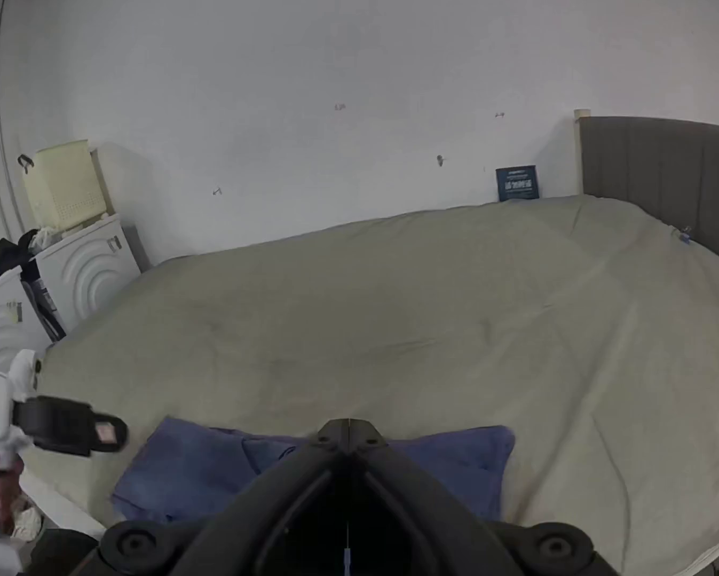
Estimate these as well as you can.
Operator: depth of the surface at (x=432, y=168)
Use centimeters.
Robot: 111.3
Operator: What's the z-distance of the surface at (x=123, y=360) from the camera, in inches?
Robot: 21.2
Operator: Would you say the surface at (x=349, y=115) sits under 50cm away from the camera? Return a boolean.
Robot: false
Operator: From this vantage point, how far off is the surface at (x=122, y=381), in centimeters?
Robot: 47.0
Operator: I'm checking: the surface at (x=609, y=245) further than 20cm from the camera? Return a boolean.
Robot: true
